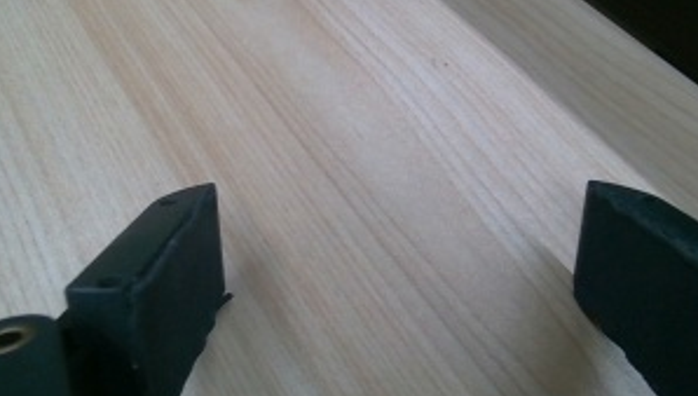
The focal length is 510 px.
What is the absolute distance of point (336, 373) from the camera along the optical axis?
0.098m

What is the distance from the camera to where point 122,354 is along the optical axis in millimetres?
61

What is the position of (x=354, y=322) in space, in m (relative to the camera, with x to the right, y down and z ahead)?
(0.001, 0.025, 0.102)

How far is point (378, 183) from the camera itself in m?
0.116

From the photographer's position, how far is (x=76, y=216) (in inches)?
4.46

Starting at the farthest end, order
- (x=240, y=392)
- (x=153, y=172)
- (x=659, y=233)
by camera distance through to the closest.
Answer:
(x=153, y=172) > (x=240, y=392) > (x=659, y=233)

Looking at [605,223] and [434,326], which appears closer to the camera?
[605,223]

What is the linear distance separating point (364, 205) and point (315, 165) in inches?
0.60

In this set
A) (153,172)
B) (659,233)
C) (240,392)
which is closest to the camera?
(659,233)

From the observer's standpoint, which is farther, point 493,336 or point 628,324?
point 493,336

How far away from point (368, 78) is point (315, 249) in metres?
0.048

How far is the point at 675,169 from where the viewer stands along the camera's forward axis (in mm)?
116

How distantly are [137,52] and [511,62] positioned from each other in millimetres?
100

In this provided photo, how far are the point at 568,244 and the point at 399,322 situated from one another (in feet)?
0.132

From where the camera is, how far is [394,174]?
0.384 feet

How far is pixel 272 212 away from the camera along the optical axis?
113mm

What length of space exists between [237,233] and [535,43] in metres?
0.092

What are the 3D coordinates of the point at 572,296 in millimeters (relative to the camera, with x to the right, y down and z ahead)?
(45, 20, 103)

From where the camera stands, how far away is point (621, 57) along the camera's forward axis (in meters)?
0.132

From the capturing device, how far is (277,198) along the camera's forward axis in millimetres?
115

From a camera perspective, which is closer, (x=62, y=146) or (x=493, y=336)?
(x=493, y=336)

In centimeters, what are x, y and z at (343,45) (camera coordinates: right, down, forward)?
(-0.1, -4.1, 13.5)

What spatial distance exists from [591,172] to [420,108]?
0.042 m
